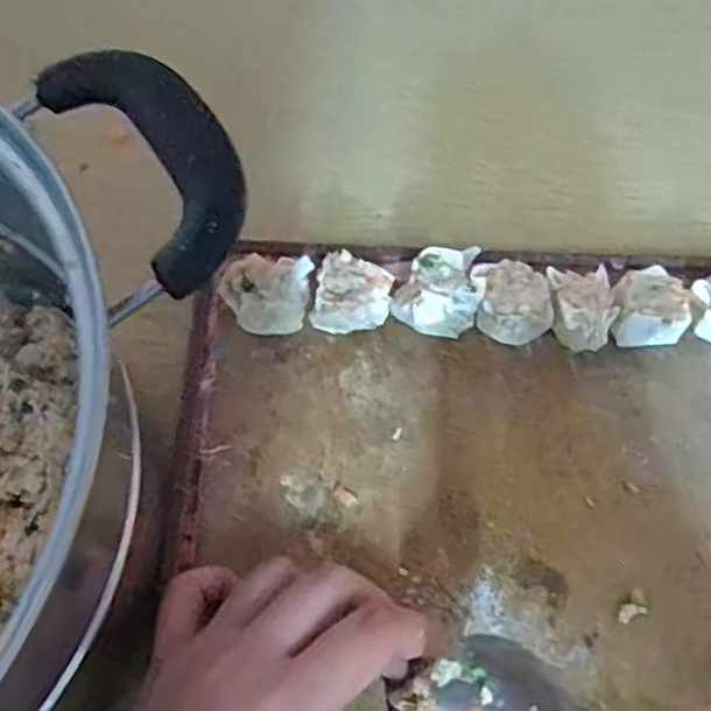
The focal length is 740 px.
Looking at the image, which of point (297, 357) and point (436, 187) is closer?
point (297, 357)

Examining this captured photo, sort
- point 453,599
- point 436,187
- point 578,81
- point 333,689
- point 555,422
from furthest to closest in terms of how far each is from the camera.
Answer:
point 578,81 > point 436,187 > point 555,422 > point 453,599 > point 333,689

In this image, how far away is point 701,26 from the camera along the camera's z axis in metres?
0.47

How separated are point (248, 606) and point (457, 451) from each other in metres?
0.11

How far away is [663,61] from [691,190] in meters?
0.10

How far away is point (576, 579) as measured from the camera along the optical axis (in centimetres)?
29.3

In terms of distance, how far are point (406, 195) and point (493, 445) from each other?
5.85 inches

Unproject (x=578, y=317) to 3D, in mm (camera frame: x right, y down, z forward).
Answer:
(97, -17, 322)

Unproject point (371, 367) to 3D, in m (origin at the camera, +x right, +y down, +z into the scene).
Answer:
(0.007, 0.005, 0.329)

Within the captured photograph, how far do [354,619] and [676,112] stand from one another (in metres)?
0.35

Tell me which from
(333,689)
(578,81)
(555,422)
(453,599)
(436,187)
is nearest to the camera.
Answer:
(333,689)

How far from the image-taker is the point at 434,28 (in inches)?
17.45

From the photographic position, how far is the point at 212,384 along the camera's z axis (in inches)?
12.71

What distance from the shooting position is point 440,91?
0.42m

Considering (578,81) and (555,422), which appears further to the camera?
(578,81)

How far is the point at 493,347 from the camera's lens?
1.093ft

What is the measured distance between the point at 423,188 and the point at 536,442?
0.508 feet

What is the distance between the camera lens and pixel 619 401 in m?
0.33

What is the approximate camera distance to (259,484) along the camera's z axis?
0.30 metres

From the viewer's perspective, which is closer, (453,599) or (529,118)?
(453,599)

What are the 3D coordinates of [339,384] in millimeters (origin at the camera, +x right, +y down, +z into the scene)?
(-7, 13, 325)

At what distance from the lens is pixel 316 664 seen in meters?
0.23

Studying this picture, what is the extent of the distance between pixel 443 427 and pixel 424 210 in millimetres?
128
